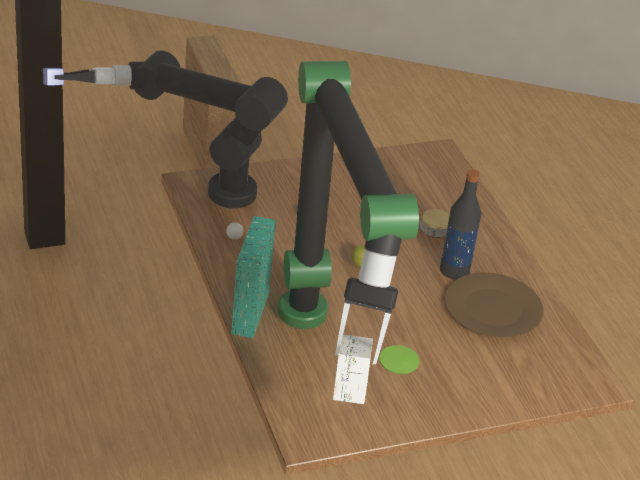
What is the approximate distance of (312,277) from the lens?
335.7cm

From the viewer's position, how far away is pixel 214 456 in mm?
4360

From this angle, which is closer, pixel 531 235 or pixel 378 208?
pixel 378 208

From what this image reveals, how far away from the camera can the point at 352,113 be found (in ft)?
9.902

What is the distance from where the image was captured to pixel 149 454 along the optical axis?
434.2cm

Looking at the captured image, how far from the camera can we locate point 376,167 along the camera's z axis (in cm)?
291.6

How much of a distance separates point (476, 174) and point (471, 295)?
1.026 feet

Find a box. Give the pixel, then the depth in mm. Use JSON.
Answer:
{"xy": [352, 369], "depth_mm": 2833}

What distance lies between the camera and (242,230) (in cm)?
366.4

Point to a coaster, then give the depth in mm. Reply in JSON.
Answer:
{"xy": [399, 359], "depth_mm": 3380}

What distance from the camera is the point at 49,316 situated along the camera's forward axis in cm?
478.0

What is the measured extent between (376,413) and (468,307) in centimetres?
44.9

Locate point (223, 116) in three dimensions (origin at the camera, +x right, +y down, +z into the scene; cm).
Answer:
(-35.2, -45.1, 532.3)

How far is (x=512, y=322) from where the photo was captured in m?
3.521

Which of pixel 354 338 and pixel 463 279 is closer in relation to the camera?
pixel 354 338

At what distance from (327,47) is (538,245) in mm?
1503

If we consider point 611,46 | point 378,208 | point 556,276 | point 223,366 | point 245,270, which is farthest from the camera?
point 611,46

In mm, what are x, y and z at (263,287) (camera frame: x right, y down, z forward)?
(-132, 111, 3402)

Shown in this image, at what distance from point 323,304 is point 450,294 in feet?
1.081
